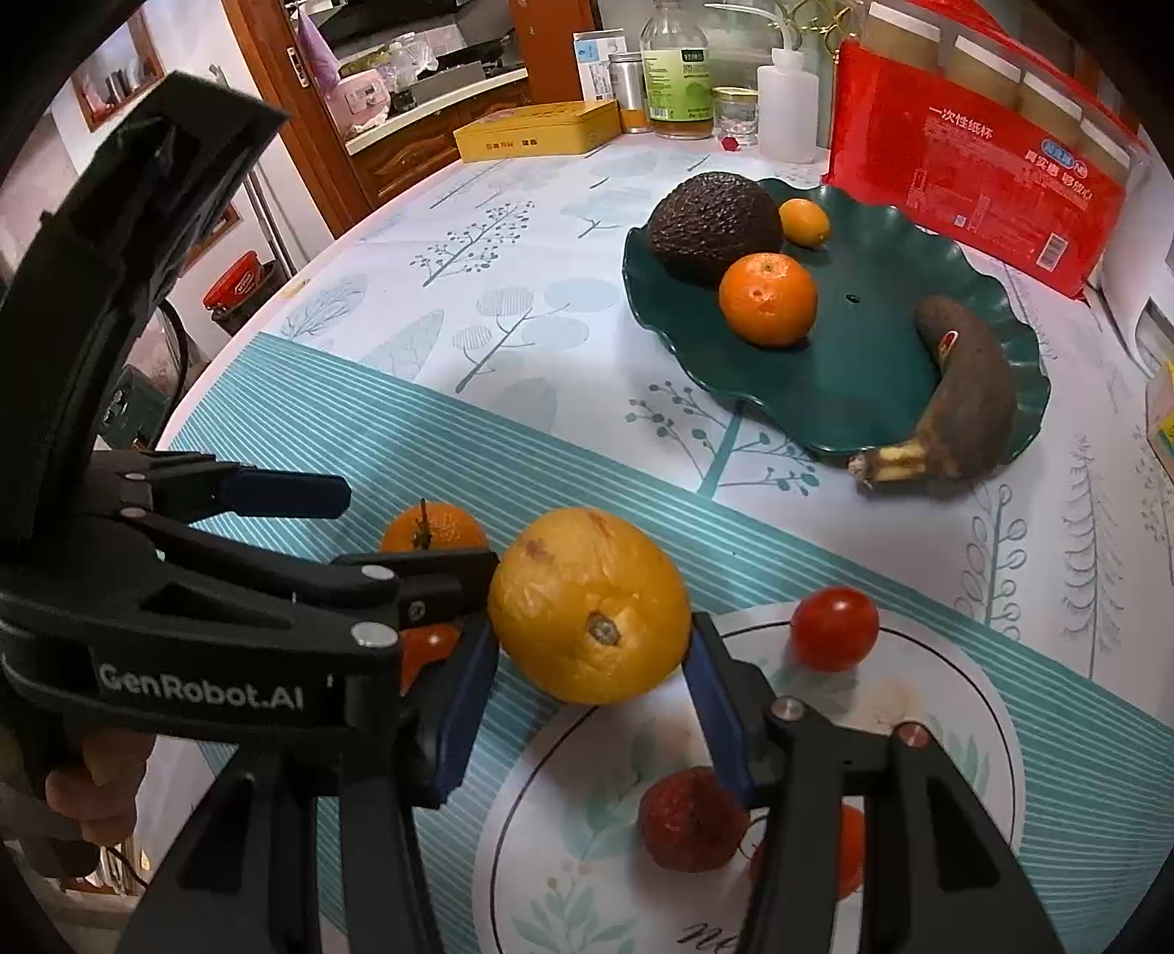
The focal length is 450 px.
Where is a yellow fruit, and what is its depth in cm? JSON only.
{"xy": [591, 605], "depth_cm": 9.9}
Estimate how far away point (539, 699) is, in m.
0.137
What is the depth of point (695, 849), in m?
0.087
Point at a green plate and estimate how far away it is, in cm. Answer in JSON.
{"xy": [866, 374], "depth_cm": 17.1}
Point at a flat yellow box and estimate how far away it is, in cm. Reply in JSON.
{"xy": [535, 136], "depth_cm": 36.7}
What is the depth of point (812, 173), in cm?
30.0
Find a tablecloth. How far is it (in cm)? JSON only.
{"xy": [513, 323], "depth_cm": 22.8}
